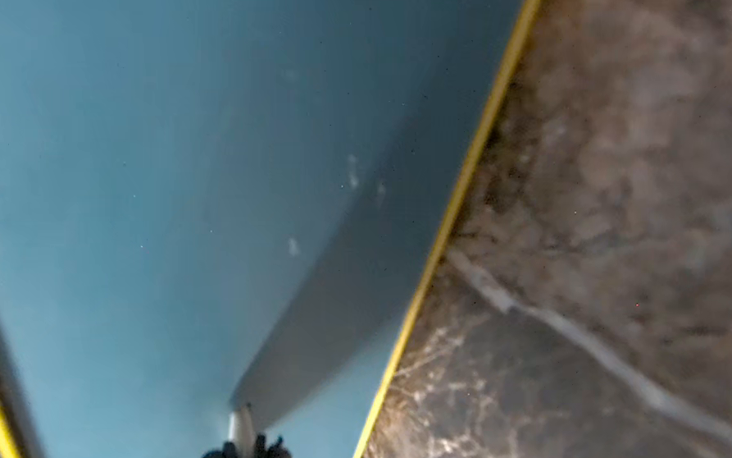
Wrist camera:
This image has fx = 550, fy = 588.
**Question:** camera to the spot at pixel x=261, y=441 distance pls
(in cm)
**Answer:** approx. 9.6cm

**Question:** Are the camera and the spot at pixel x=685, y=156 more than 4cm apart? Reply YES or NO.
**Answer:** YES

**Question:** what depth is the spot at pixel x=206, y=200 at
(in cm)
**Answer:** approx. 6.2cm

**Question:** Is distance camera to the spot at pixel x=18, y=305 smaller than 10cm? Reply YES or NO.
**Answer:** YES

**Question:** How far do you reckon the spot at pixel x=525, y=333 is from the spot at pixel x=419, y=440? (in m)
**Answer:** approx. 0.048m

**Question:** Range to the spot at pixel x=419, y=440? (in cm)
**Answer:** approx. 13.3cm

